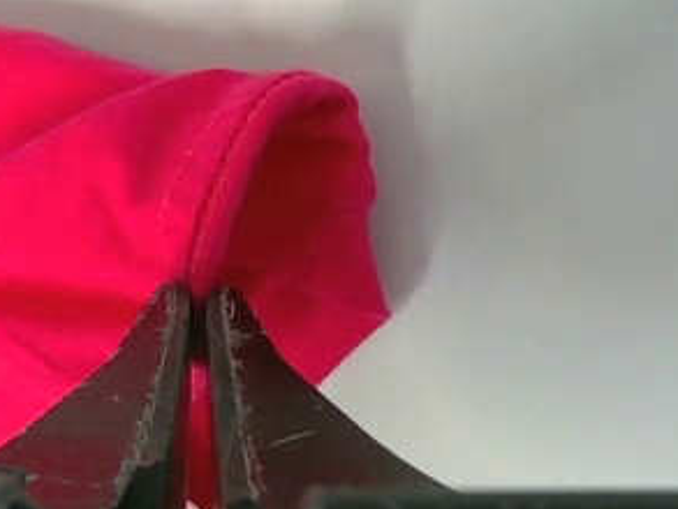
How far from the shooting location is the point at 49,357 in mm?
193

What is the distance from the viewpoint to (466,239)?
155mm

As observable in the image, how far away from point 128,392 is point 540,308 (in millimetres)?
78

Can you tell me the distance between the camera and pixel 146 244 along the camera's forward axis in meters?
0.156

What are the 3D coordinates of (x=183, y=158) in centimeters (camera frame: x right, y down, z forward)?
(-2.7, -1.6, 15.3)

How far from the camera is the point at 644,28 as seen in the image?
0.437 ft

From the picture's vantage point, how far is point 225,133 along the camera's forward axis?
0.149m

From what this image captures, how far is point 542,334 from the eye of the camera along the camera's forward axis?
0.155m

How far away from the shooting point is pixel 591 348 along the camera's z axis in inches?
6.02

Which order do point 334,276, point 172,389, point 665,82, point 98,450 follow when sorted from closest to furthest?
point 98,450 < point 172,389 < point 665,82 < point 334,276

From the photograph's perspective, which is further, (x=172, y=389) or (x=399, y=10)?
(x=399, y=10)

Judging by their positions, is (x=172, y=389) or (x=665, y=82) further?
(x=665, y=82)

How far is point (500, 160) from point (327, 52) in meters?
0.034

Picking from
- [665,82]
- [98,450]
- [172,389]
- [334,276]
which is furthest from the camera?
[334,276]

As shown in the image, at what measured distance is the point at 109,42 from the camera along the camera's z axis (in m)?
0.173

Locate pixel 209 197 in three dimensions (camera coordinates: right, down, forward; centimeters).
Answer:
(-2.1, -0.9, 14.5)

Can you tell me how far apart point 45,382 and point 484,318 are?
99mm

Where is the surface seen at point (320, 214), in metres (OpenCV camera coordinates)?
(-0.004, -0.007, 0.163)

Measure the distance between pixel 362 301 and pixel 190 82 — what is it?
0.050 meters

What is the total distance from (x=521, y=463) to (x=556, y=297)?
0.033 meters

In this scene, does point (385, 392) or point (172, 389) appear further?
point (385, 392)

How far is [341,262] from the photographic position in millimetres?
166

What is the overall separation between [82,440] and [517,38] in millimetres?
91
